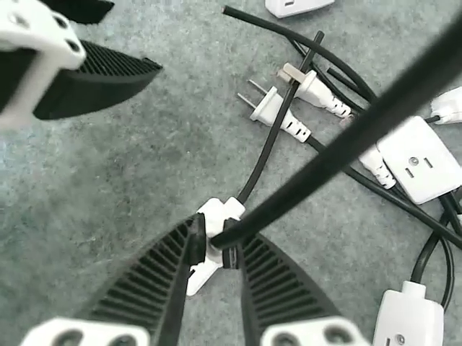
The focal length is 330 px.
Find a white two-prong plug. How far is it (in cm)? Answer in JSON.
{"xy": [313, 91], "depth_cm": 20.1}
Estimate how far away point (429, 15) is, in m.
0.238
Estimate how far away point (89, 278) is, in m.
0.181
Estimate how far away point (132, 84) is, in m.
0.148
